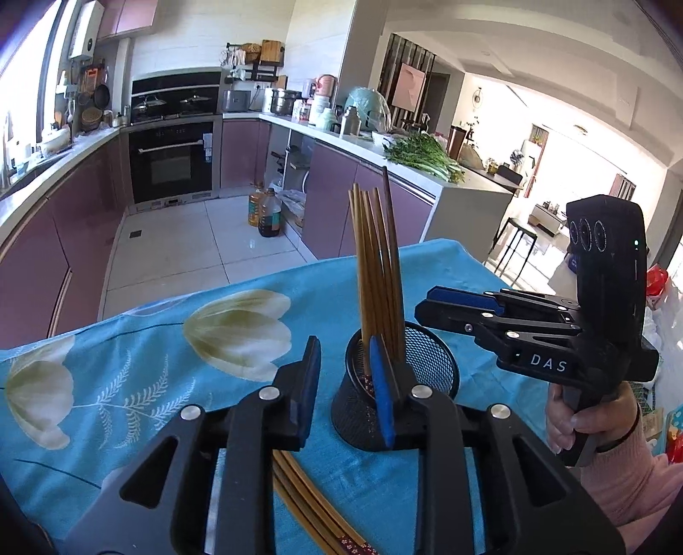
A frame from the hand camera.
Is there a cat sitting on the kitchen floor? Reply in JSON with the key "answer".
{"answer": "no"}
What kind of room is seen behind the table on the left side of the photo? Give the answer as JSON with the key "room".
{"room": "kitchen"}
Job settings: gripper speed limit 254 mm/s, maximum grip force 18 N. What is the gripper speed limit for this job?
The gripper speed limit is 254 mm/s.
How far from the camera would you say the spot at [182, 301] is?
Roughly 276 millimetres
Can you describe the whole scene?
A black gripper points at a table covered with a blue floral cloth, where a black mesh holder contains several chopsticks and more chopsticks lie nearby. On the right, a person's hand holds another black gripper device. Behind the table is a bright kitchen with purple cabinets, a built-in oven and leafy greens on the counter.
